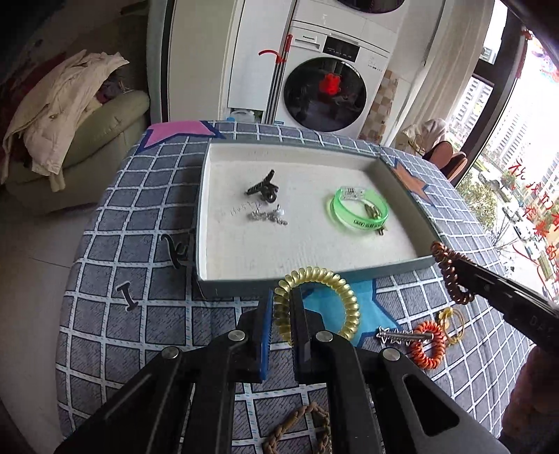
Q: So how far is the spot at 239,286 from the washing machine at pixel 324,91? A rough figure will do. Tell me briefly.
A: Straight line: 1.23 m.
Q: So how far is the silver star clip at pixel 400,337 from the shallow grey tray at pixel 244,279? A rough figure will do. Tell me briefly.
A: Straight line: 0.15 m.
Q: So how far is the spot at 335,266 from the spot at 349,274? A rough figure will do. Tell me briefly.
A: Straight line: 0.02 m.
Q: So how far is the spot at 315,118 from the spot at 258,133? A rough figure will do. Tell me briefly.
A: Straight line: 0.98 m.
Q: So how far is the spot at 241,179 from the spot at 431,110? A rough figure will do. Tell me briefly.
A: Straight line: 1.28 m.
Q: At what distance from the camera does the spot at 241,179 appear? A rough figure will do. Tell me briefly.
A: Roughly 0.25 m from the viewpoint.
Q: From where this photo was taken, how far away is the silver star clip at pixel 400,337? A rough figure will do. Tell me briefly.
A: It's roughly 0.16 m from the lens.
